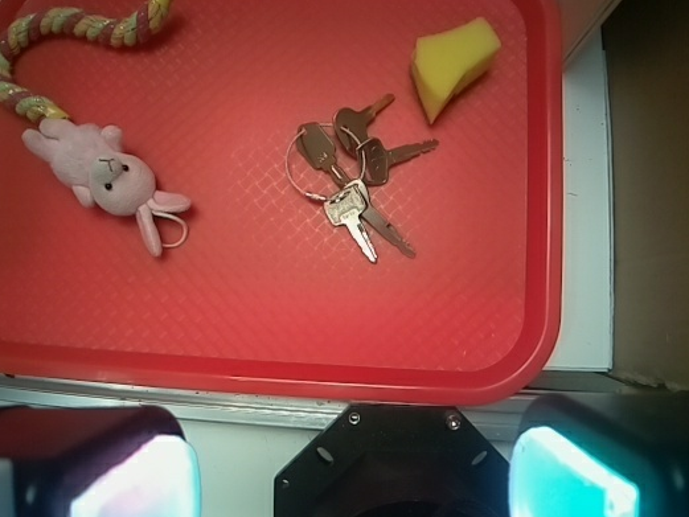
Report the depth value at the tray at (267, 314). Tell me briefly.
Around 10.9 inches.
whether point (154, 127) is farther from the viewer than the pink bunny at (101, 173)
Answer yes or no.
Yes
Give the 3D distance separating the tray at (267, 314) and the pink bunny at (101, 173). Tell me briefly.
About 5.1 inches, straight-line.
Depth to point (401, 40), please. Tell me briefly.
11.7 inches.
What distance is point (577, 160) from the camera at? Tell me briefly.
About 11.4 inches from the camera.
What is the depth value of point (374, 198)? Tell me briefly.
Depth: 11.2 inches.
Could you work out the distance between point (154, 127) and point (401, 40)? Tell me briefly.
Best guess: 7.0 inches.
